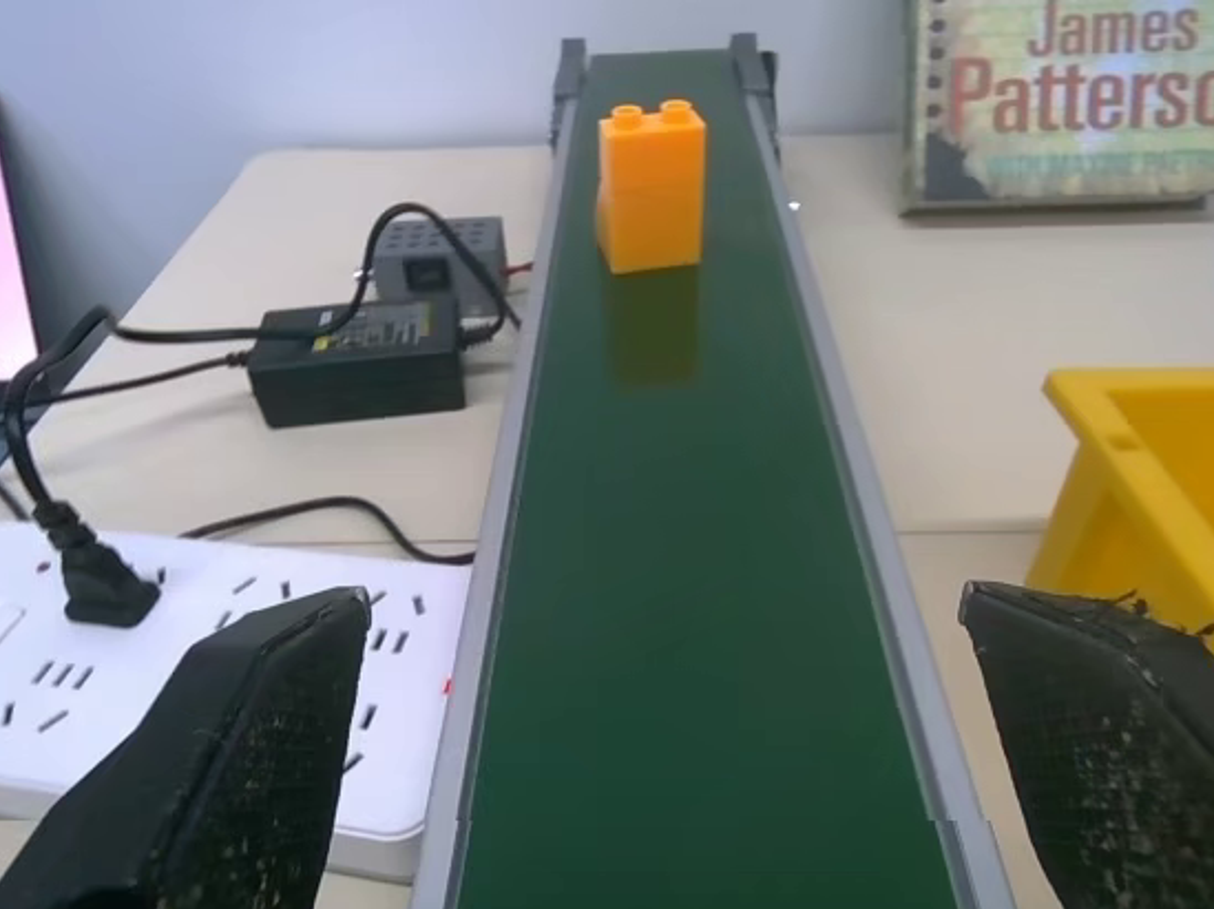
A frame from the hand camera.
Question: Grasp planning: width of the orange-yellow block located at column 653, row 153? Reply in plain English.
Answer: The breadth of the orange-yellow block located at column 653, row 153 is about 3.4 centimeters.

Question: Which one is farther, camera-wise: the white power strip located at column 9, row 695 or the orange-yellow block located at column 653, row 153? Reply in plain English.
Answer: Of the white power strip located at column 9, row 695 and the orange-yellow block located at column 653, row 153, the camera is farther from the orange-yellow block.

